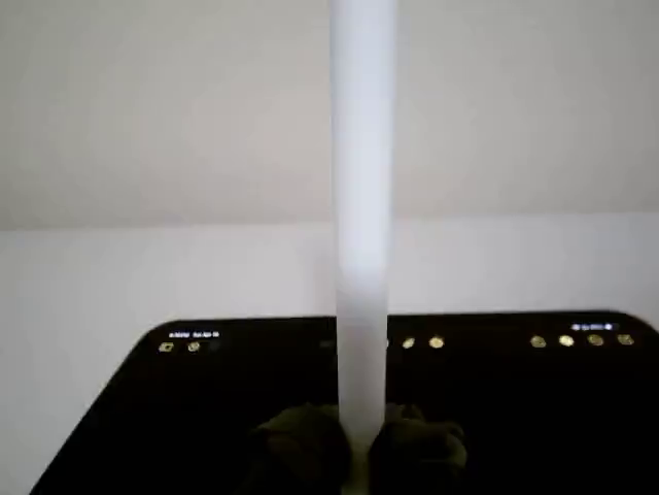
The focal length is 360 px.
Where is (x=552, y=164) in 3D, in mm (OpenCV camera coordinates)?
(171, -72, 244)

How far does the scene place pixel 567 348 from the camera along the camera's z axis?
0.430ft

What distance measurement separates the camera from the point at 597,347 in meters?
0.129

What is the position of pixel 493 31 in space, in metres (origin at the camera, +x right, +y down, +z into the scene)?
(0.113, -0.140, 0.210)

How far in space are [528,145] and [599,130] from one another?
0.044 m

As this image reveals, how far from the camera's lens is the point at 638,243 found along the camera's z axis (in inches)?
8.18

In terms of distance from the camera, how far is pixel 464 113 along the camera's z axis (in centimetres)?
23.3

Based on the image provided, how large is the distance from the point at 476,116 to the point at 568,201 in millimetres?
94

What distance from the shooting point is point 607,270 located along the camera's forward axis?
192mm

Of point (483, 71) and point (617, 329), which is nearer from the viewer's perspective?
point (617, 329)

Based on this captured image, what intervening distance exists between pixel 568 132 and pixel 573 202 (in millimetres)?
50

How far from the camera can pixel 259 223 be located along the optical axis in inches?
11.03

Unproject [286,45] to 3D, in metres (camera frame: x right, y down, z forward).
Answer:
(-0.009, -0.139, 0.222)

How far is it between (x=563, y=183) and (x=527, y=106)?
0.201ft

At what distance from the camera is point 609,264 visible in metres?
0.196

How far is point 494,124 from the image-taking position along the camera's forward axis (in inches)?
9.25

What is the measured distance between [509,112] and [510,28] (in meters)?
0.048

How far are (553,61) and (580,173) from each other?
7.7 cm

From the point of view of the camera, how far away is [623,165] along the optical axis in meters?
0.239

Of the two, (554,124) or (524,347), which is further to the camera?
(554,124)

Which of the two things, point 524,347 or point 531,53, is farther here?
point 531,53
